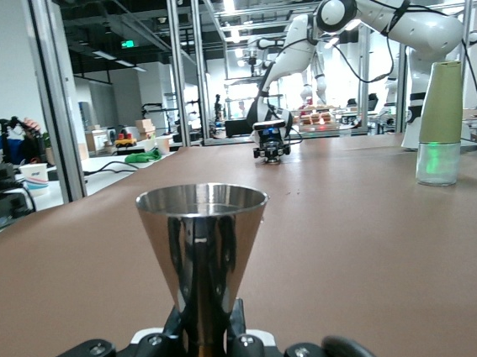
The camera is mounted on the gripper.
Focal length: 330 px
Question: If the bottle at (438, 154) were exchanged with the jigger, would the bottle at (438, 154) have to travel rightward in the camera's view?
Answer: no

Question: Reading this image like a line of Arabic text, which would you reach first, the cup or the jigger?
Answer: the jigger

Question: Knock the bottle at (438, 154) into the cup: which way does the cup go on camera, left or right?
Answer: left

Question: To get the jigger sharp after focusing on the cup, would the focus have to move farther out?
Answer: no

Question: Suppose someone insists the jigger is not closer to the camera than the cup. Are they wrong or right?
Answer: wrong

